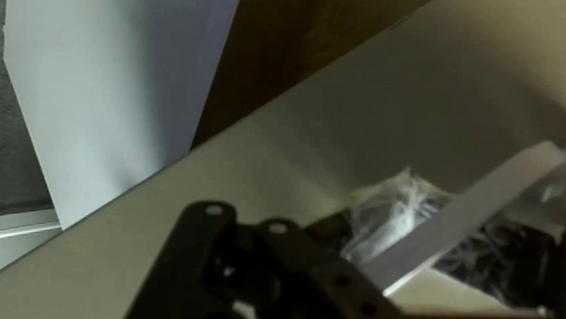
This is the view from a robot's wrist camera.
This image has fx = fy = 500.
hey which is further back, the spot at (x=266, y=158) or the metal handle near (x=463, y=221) spot at (x=266, y=158)
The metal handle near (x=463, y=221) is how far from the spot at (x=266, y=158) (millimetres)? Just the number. 85
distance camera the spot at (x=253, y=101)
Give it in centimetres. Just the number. 40.6
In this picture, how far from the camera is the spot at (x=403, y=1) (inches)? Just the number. 16.2
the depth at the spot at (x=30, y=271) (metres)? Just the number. 0.185
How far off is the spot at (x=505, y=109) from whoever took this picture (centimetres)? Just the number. 19.0
